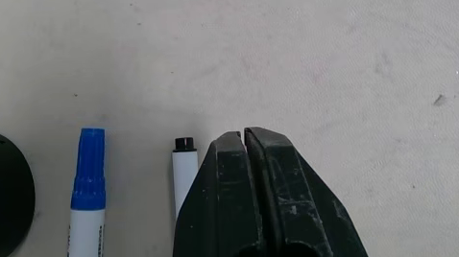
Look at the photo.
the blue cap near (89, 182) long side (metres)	0.029
